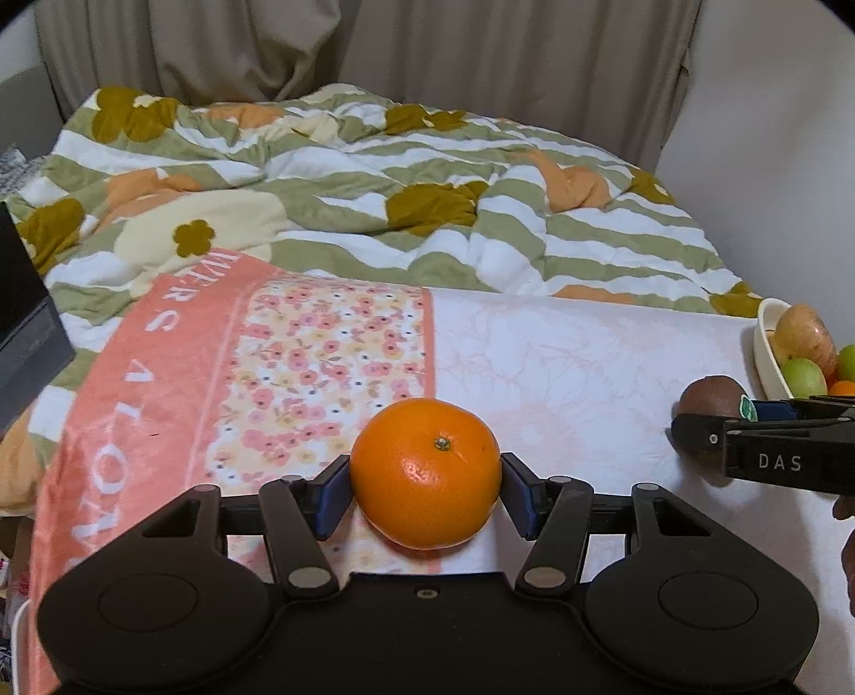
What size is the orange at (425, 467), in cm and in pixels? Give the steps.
Physical size ≈ 5.3 cm
Opposite edges: (425, 398), (425, 549)
Size in pixels = 549 - 398 = 151 px
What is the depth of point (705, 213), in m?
0.900
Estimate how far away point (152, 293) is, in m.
0.212
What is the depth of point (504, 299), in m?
0.256
